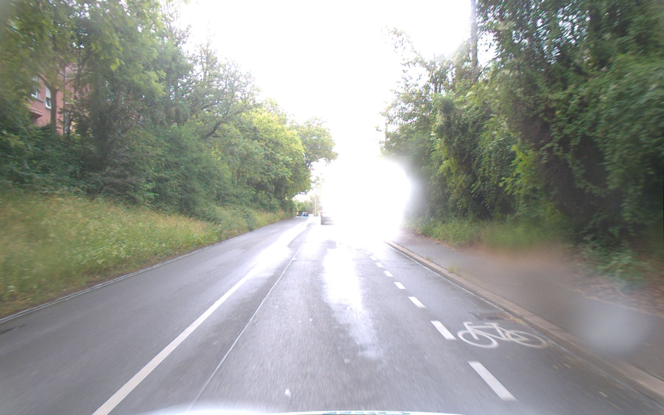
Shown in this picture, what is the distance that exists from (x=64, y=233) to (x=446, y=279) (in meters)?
9.31

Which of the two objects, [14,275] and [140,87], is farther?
[140,87]

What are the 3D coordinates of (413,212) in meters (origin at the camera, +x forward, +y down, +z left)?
(33.23, 0.46, -4.53)

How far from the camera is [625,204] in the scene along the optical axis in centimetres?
931

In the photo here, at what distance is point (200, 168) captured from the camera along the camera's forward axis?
91.2 feet

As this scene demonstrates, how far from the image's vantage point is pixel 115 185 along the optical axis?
21515 mm

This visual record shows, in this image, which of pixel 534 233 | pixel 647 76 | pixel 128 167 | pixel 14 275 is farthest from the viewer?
pixel 128 167

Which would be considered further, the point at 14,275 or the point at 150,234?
the point at 150,234

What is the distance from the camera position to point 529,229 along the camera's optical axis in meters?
15.4

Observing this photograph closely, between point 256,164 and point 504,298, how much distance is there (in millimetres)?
38839

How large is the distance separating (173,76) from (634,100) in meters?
23.2

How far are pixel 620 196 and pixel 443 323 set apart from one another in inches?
211

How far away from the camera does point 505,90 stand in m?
10.5

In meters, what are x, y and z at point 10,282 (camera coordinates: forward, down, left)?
(9.62, 1.29, 5.64)

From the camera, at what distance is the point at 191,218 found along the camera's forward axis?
91.8 feet

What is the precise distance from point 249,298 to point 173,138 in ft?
62.9

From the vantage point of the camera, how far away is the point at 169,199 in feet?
84.1

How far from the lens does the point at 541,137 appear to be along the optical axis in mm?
10880

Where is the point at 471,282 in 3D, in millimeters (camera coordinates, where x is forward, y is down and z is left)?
(10755, 1440, -2579)

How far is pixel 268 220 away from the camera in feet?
169

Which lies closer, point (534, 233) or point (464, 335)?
point (464, 335)

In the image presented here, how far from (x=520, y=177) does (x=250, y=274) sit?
6.57 metres

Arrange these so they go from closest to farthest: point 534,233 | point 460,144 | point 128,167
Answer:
point 534,233, point 460,144, point 128,167
